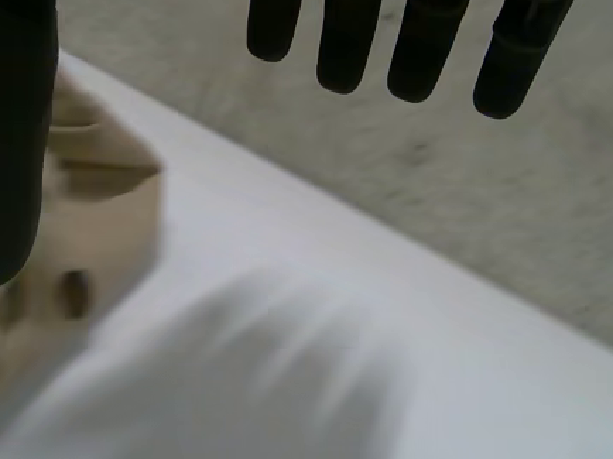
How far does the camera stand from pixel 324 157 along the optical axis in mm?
543

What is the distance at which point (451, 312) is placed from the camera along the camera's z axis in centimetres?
37.9

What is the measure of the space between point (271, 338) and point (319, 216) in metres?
0.229

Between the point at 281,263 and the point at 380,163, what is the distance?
233mm

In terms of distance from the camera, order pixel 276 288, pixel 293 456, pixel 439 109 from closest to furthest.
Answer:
pixel 293 456 < pixel 276 288 < pixel 439 109

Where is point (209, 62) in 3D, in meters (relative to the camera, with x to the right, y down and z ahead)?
(-0.099, -0.171, 0.565)

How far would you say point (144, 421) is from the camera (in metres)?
0.166

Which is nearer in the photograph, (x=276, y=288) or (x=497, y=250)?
(x=276, y=288)

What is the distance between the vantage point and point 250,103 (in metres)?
0.558

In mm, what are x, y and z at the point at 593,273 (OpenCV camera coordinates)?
(240, 37, 483)

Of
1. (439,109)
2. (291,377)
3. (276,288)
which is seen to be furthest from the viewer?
(439,109)

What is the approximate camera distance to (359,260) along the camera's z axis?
0.399 m

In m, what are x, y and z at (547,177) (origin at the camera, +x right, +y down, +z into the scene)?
(0.201, -0.044, 0.482)

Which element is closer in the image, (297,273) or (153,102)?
(297,273)

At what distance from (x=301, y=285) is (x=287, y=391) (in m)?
0.100

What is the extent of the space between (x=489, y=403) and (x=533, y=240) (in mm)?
255

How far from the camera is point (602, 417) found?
325 mm

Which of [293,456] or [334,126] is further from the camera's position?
[334,126]

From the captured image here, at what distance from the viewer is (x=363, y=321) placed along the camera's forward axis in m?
0.298

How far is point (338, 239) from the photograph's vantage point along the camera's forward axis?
42.6 cm

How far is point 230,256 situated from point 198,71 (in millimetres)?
332

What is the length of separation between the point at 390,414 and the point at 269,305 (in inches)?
2.97

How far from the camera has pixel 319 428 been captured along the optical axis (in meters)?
0.197
